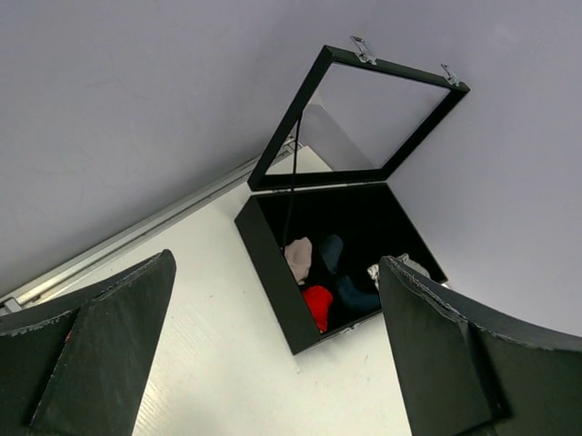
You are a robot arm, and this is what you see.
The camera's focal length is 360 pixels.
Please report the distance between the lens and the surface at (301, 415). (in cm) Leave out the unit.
48.4

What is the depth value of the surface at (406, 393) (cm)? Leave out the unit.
11.3

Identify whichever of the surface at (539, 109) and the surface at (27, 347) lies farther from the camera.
surface at (539, 109)

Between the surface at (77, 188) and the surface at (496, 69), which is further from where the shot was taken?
surface at (496, 69)

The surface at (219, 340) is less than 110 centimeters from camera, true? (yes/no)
yes

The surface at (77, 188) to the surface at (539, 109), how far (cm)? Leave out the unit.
68.2

